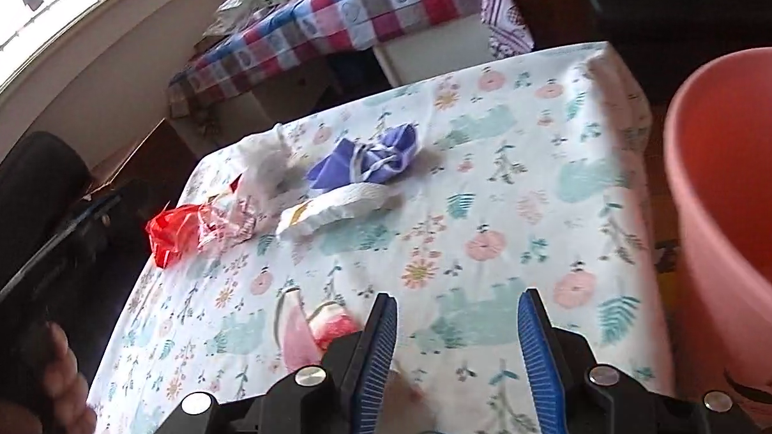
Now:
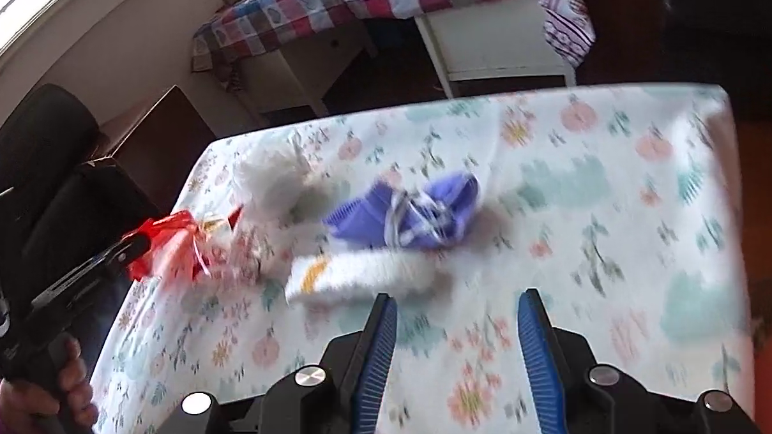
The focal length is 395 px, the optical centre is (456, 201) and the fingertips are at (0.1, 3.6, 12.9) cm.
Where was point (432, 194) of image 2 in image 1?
[384, 143]
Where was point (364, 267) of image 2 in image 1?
[336, 198]
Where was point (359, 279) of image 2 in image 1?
[332, 206]
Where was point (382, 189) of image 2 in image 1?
[346, 143]
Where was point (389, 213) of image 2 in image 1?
[352, 159]
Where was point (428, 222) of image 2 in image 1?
[381, 160]
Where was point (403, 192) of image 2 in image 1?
[362, 145]
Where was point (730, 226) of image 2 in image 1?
[606, 124]
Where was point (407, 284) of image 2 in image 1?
[369, 204]
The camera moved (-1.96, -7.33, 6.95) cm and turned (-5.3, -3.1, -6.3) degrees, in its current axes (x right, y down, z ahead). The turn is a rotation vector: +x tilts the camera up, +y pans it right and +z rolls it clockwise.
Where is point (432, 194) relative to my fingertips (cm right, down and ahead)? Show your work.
Same point in image 1: (384, 143)
Lens distortion: small
Corrected for the turn = (384, 143) rotated by (5.3, 3.1, 6.3) degrees = (414, 99)
Shift in y = 99 − 194 = -95 px
Pixels from centre = 99 − 201 = -102 px
Depth = (focal length × move down − pixels from centre × move ahead) ÷ shift = (395 × (-7.33) − (-102) × 6.95) ÷ (-95) = (-2895.35 − (-708.9)) ÷ (-95) = -2186.45 ÷ (-95) = 23.0 cm
Right of the camera = (x − centre x) × depth ÷ focal length = (432 − 456) × 23.0 ÷ 395 = -1.4 cm
Down from the camera = (y − centre y) × depth ÷ focal length = (194 − 201) × 23.0 ÷ 395 = -0.4 cm
From the fingertips = (right, down, depth) − fingertips = (-1.4, -0.4, 23.0) − (0.1, 3.6, 12.9) = (-1.5, -4.0, 10.1) cm
Between the fingers? no
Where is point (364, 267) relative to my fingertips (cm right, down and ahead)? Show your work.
Same point in image 1: (336, 198)
Lens distortion: small
Corrected for the turn = (336, 198) rotated by (5.3, 3.1, 6.3) degrees = (361, 150)
Shift in y = 150 − 267 = -117 px
Pixels from centre = 150 − 201 = -51 px
Depth = (focal length × move down − pixels from centre × move ahead) ÷ shift = (395 × (-7.33) − (-51) × 6.95) ÷ (-117) = (-2895.35 − (-354.45)) ÷ (-117) = -2540.9 ÷ (-117) = 21.7 cm
Right of the camera ≈ -5.2 cm
Down from the camera ≈ 3.8 cm
From the fingertips = (right, down, depth) − fingertips = (-5.2, 3.8, 21.7) − (0.1, 3.6, 12.9) = (-5.3, 0.2, 8.8) cm
Between the fingers? no
